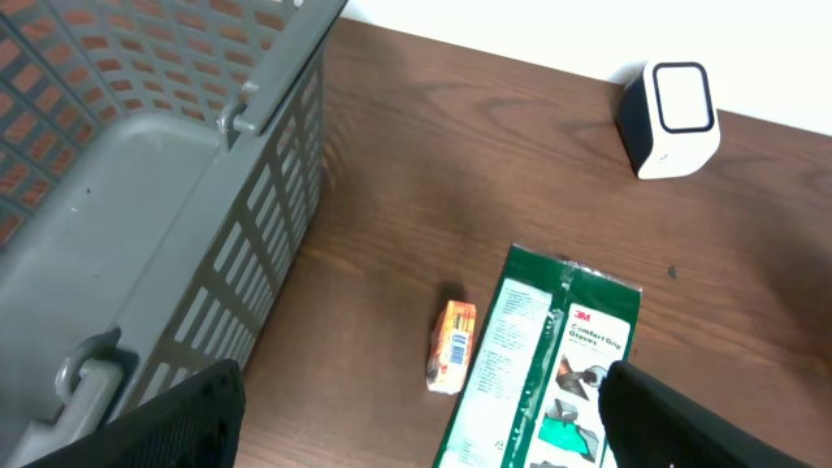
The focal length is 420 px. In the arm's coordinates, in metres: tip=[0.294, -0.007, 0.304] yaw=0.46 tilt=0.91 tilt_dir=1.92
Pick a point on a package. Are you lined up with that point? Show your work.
Package: pixel (451, 339)
Where the gripper would land, going straight down: (367, 420)
Gap right in the picture ≈ 0.067 m
Gap up in the picture ≈ 0.064 m
Picture right, in the arm's axes = (cos(yaw), sin(yaw)) = (cos(0.46), sin(0.46)) = (0.896, 0.444)
Picture up, in the arm's axes = (-sin(yaw), cos(yaw)) = (-0.444, 0.896)
Move = gap right · picture right + gap up · picture up = 0.067 · (0.896, 0.444) + 0.064 · (-0.444, 0.896) = (0.032, 0.087) m
New position = tip + move = (0.294, -0.007) + (0.032, 0.087) = (0.326, 0.080) m
Length of the move = √(0.032² + 0.087²) = 0.093 m
Lined up (within 0.02 m)? 0.093 ≥ 0.02, so no
